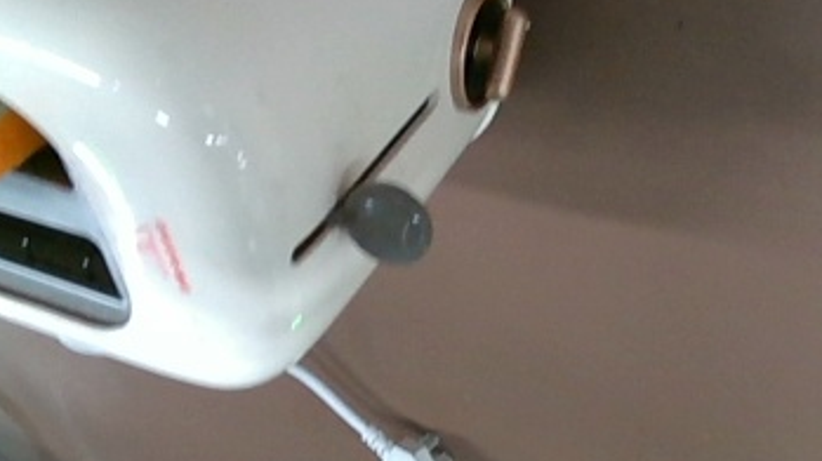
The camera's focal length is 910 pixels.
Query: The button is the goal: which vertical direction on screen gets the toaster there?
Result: down
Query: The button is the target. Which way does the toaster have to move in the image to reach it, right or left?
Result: right
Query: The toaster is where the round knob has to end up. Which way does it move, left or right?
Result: left
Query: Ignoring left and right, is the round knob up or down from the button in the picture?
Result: up
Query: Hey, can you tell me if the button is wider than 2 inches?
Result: No.
